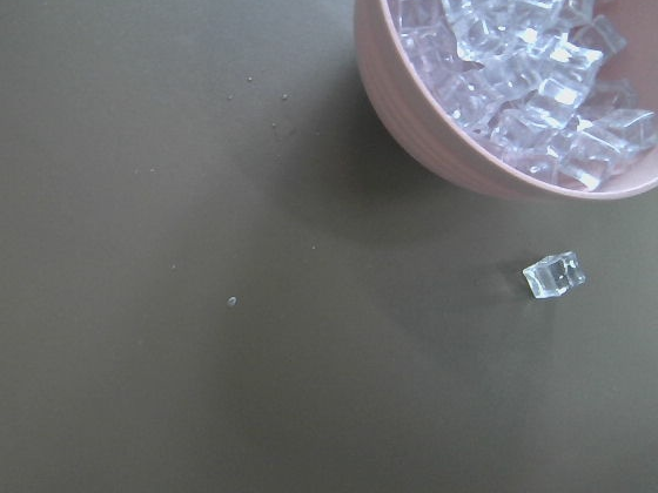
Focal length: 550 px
Would the ice at (x=555, y=275) go between two walls 10 mm apart?
Answer:
Nope
Please report the distance between the lens and the ice at (x=555, y=275). In millimeters, please. Digits only.
Answer:
355
